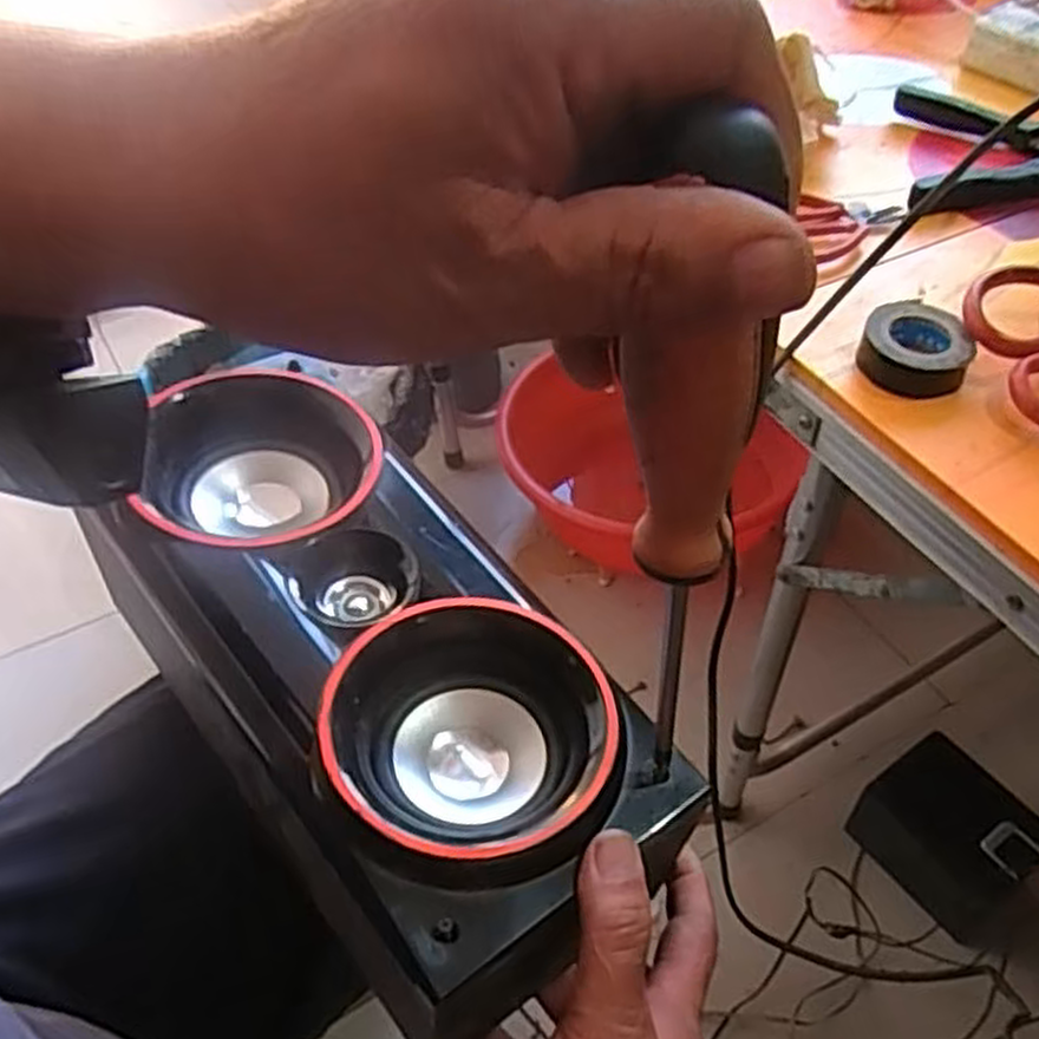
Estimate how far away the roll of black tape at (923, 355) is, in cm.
45.5
